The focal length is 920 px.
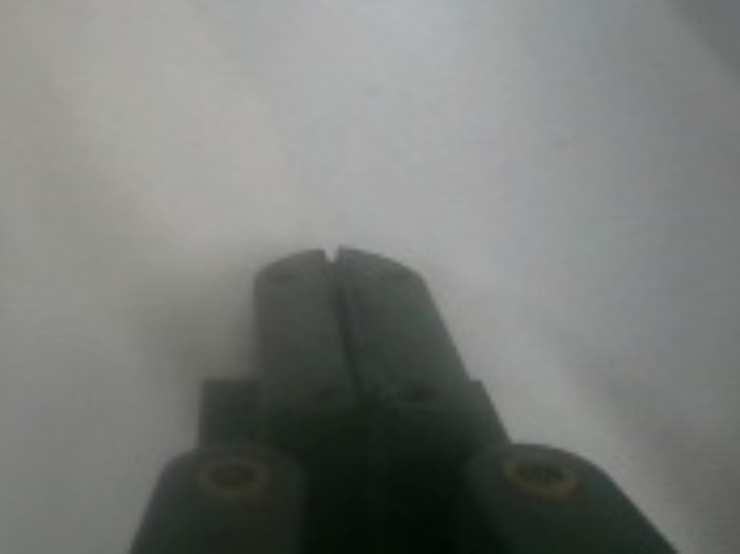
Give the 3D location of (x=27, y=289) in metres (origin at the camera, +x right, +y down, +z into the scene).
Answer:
(-0.043, 0.002, 0.111)

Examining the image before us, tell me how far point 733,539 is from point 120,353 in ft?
0.276

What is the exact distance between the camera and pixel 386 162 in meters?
0.122

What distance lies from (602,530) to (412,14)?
73 millimetres

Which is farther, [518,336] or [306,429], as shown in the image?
[518,336]

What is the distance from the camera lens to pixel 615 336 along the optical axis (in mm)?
126

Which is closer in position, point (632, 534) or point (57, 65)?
point (632, 534)

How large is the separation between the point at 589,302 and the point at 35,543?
78mm

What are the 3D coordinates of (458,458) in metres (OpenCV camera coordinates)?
(0.007, 0.015, 0.079)

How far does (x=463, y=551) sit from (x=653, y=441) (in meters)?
0.061

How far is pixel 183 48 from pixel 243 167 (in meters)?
0.017

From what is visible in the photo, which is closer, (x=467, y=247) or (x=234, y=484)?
(x=234, y=484)

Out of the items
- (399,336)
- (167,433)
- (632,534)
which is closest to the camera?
(632,534)

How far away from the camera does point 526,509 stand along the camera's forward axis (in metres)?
0.070

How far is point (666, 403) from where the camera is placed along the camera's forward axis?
0.126m

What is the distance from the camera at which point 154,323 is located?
0.113m

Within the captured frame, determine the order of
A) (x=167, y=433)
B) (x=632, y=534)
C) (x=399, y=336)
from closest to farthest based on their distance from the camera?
(x=632, y=534)
(x=399, y=336)
(x=167, y=433)

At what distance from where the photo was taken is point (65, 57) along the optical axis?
111 mm

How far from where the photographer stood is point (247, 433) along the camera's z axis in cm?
8.5

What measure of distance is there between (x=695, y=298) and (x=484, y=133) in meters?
0.035

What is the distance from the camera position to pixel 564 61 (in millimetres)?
122

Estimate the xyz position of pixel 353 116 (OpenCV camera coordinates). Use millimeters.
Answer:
(-3, -21, 120)

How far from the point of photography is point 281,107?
11.8 cm
